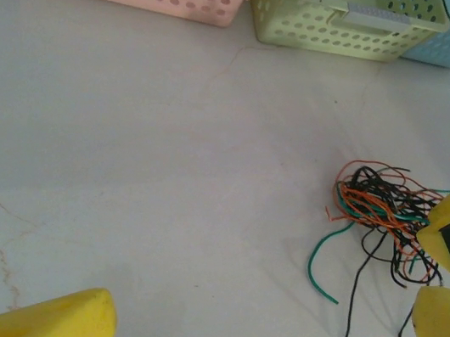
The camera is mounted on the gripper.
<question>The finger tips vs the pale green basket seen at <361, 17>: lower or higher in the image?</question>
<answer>Lower.</answer>
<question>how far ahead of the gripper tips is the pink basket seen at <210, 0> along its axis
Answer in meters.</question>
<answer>About 0.275 m.</answer>
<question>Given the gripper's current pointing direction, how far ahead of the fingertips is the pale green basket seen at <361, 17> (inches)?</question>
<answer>About 11.0 in.</answer>
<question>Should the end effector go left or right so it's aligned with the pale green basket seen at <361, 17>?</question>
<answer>Right.</answer>
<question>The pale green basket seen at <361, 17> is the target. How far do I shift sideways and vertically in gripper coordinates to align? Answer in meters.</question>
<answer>0.093 m right / 0.075 m up.</answer>
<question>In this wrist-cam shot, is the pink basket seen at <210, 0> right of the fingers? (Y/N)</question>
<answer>N.</answer>
